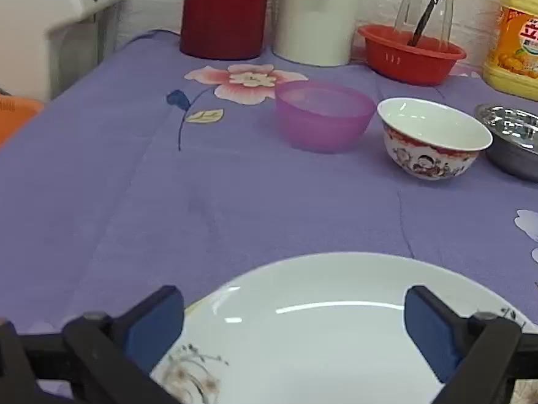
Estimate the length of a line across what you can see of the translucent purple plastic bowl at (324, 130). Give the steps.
Real size ≈ 8.7 cm
Edge pixels: (277, 116), (371, 116)
Size in the image = 371 - 277 = 94 px
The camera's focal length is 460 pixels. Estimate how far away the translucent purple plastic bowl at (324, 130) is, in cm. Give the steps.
Distance from the camera = focal length × real size / size in the image = 460 × 8.7 / 94 = 42.6 cm
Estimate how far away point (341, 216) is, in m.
0.35
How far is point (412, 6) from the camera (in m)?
0.65
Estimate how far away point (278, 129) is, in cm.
46.4
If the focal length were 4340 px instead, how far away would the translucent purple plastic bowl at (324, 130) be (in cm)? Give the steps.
Distance from the camera = focal length × real size / size in the image = 4340 × 8.7 / 94 = 401.7 cm
